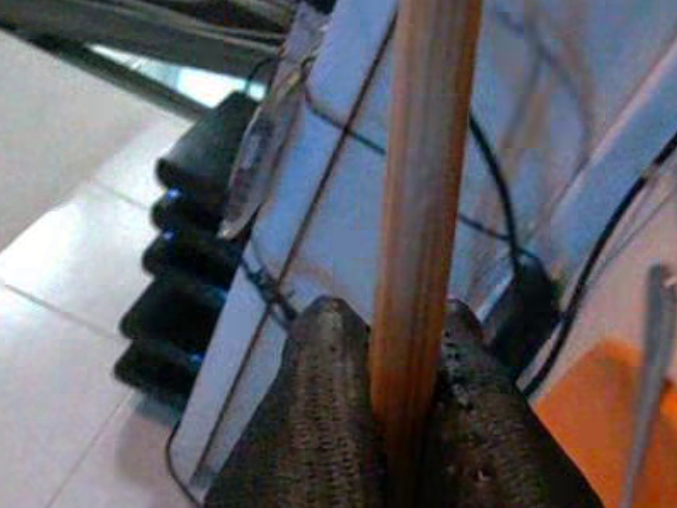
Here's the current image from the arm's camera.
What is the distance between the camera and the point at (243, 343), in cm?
63.2 centimeters, roughly.
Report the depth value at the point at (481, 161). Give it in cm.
I'd estimate 45.9 centimeters.
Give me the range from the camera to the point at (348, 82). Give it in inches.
Around 17.7 inches.
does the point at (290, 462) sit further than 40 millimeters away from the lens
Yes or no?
Yes.
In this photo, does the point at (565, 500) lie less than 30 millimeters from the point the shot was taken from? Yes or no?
No.
